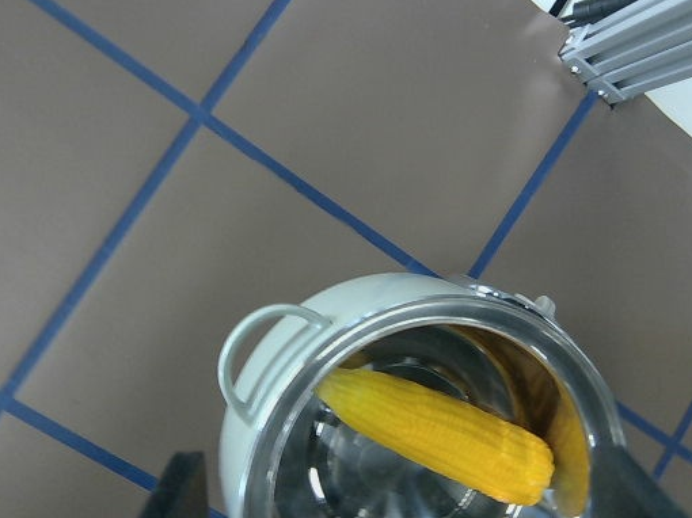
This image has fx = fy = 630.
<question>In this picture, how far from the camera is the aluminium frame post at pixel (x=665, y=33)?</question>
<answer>about 420 mm</answer>
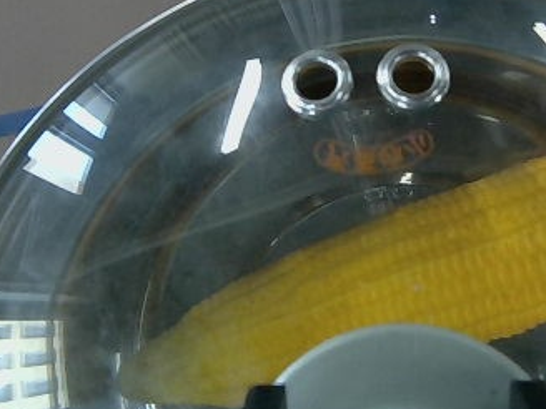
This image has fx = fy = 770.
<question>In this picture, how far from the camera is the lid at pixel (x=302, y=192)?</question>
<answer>about 267 mm</answer>
